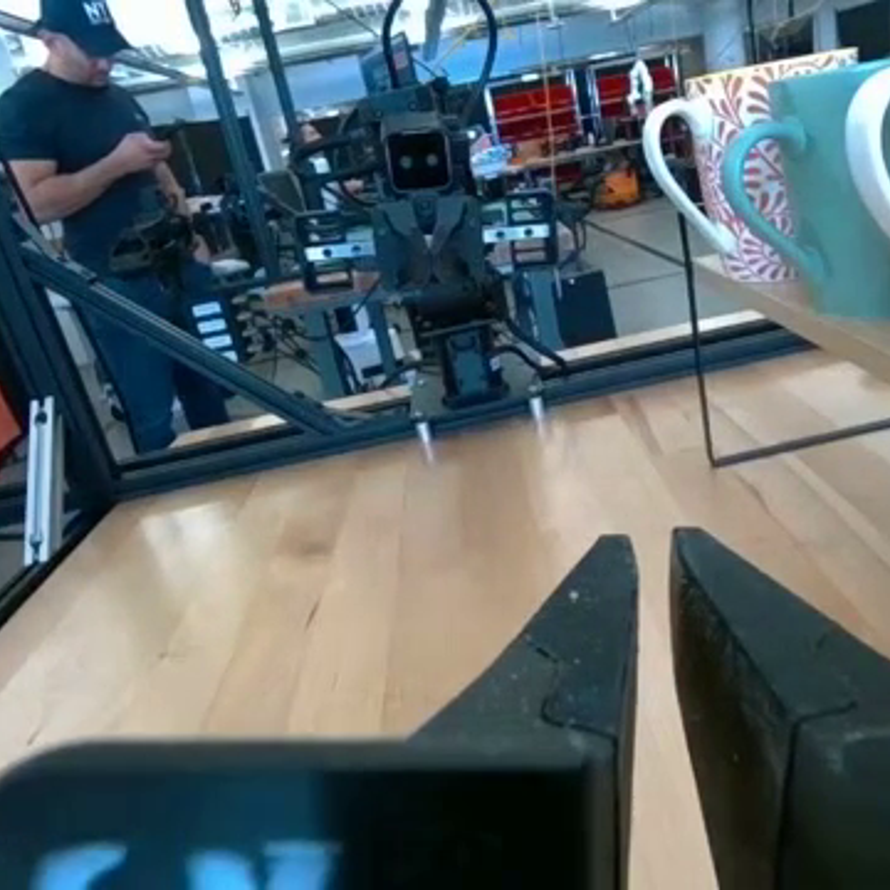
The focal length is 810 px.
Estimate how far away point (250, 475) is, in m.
0.741
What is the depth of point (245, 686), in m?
0.430
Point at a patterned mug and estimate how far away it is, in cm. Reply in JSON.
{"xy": [723, 107], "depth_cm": 38.9}
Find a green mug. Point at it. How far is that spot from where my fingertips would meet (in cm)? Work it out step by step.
Where the fingertips would meet: at (638, 585), depth: about 10.9 cm
Green mug: at (866, 283), depth: about 31.8 cm
Forward = object depth - fingertip depth = 31.8 - 10.9 = 20.9 cm
Right of the fingertips: about 11.1 cm
Down from the fingertips: about -8.4 cm
Distance = sqrt(forward^2 + right^2 + down^2) = sqrt(20.9^2 + 11.1^2 + (-8.4)^2) = 25.1 cm
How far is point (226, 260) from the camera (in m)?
2.312
